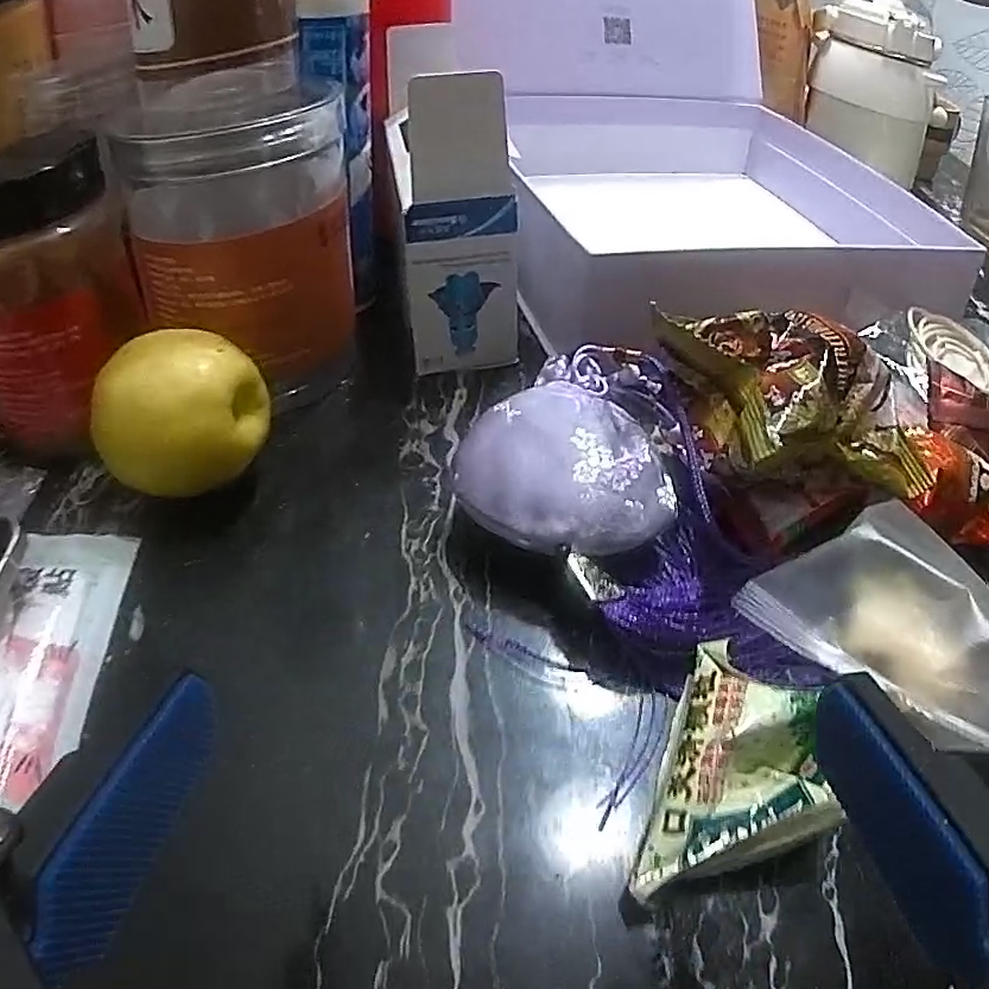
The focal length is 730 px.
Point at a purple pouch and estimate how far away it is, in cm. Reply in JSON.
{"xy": [565, 479], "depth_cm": 19.9}
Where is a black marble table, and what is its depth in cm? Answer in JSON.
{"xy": [393, 787], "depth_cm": 16.2}
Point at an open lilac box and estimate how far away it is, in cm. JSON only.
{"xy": [749, 217], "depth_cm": 41.7}
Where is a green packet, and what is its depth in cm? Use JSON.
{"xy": [737, 775], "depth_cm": 15.0}
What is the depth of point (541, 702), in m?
0.182
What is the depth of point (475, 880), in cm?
14.6
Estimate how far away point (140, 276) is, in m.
0.225
